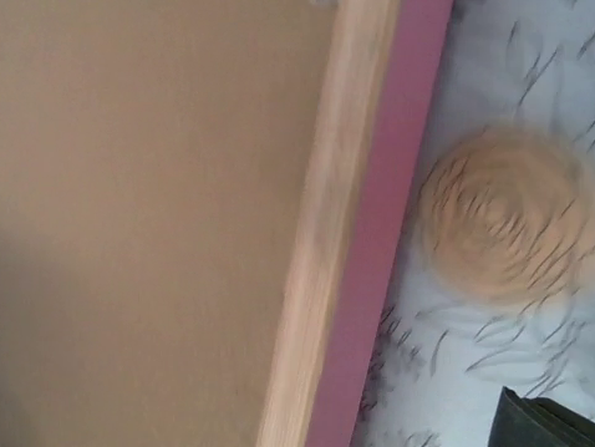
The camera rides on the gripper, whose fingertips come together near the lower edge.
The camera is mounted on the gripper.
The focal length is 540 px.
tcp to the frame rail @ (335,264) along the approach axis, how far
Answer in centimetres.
3.9 cm

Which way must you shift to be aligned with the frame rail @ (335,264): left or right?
right

